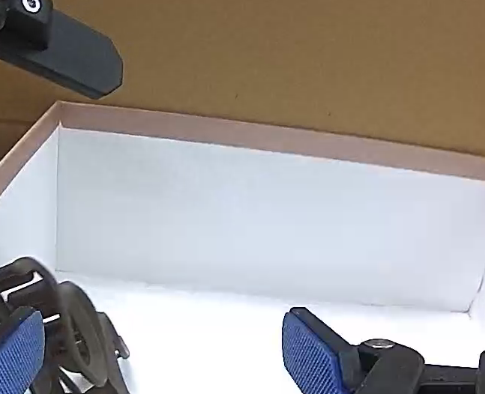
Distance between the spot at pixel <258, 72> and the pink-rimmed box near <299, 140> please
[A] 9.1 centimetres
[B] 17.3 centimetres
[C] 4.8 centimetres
C

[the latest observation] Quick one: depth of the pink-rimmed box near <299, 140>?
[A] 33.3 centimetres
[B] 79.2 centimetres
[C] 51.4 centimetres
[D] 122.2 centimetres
A

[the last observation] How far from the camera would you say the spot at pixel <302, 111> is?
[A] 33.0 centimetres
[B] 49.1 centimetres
A

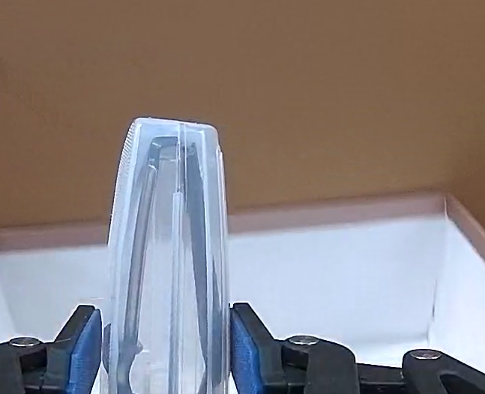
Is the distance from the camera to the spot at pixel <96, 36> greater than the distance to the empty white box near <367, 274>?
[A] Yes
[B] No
B

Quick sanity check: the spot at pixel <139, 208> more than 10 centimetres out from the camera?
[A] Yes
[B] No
A

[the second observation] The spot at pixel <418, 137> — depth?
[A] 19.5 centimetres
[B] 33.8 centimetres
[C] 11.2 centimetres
B

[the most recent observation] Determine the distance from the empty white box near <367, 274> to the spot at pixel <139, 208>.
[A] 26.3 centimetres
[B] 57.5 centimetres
A

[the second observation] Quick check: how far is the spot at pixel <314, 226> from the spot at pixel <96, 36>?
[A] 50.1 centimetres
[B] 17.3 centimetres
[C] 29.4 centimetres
B

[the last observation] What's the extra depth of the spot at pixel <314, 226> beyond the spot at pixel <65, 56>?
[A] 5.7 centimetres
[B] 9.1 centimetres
A

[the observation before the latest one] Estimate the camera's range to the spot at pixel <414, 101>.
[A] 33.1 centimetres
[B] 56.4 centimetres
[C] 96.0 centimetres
A

